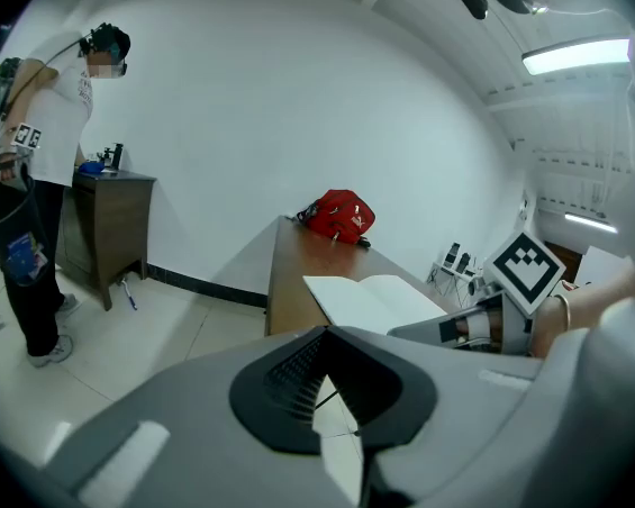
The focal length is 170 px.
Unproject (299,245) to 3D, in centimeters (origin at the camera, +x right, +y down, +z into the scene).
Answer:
(-5.7, -2.7, 53.7)

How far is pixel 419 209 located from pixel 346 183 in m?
0.664

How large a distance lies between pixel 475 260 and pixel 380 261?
1.730 meters

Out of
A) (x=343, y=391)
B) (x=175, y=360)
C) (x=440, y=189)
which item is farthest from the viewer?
(x=440, y=189)

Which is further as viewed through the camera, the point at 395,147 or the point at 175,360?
the point at 395,147

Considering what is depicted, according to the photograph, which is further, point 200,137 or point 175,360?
point 200,137

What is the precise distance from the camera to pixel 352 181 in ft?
3.399

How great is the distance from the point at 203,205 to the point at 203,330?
2.460 feet

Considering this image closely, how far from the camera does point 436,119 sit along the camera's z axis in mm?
981

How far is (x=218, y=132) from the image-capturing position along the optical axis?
2.537ft

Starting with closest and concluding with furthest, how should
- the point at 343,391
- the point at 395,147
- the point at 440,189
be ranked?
the point at 343,391
the point at 395,147
the point at 440,189

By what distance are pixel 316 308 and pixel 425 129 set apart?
1533 millimetres

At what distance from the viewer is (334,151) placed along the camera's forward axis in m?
0.950

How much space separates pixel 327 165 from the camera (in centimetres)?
97.4

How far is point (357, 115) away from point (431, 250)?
1255mm

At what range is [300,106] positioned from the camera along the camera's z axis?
81.3 centimetres

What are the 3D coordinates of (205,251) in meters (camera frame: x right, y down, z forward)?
(-0.732, -0.014, 0.990)

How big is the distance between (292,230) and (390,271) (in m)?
0.435

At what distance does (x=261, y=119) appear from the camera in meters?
0.802

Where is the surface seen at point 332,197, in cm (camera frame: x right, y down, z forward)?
(8.1, -31.4, 90.2)

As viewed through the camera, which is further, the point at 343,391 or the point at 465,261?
the point at 465,261

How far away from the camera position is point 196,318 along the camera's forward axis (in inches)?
34.72

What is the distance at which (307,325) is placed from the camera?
0.696 ft
